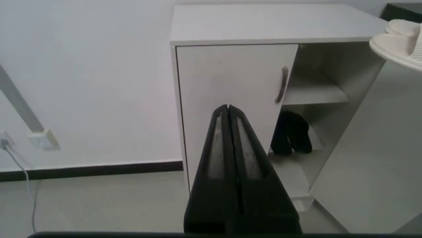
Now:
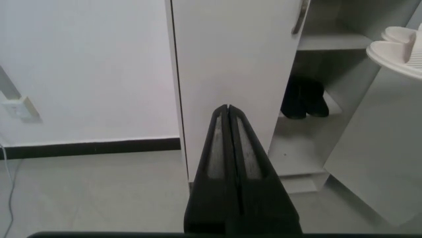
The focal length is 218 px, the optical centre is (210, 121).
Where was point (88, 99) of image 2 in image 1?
[102, 131]
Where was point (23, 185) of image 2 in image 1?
[43, 204]
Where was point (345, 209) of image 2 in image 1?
[328, 228]
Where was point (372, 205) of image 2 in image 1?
[348, 229]
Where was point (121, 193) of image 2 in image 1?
[131, 212]
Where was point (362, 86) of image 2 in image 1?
[339, 131]
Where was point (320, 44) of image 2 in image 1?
[301, 100]
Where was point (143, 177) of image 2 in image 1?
[149, 197]
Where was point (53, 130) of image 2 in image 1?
[69, 155]
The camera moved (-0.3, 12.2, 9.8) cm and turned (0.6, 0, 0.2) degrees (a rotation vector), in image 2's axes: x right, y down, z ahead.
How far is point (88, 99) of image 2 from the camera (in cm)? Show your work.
In image 1: (102, 131)
Lens distortion: small
With the camera's turn undone = (102, 131) rotated by (-0.6, 0, -0.2) degrees = (102, 134)
Disparity in y = 134 − 99 = 35 px
Pixels from centre = 134 − 121 = 13 px
Depth = (focal length × move down − pixels from centre × move ahead) ÷ disparity = (218 × 12.2 − 13 × 9.8) ÷ 35 = (2659.6 − 127.4) ÷ 35 = 2532.2 ÷ 35 = 72.3 cm
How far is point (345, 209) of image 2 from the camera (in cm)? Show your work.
In image 1: (328, 228)
Lens distortion: small
With the camera's turn undone = (328, 228) rotated by (-0.6, 0, -0.2) degrees = (329, 230)
Disparity in y = 230 − 209 = 21 px
Pixels from centre = 230 − 121 = 109 px
Depth = (focal length × move down − pixels from centre × move ahead) ÷ disparity = (218 × 12.2 − 109 × 9.8) ÷ 21 = (2659.6 − 1068.2) ÷ 21 = 1591.4 ÷ 21 = 75.8 cm
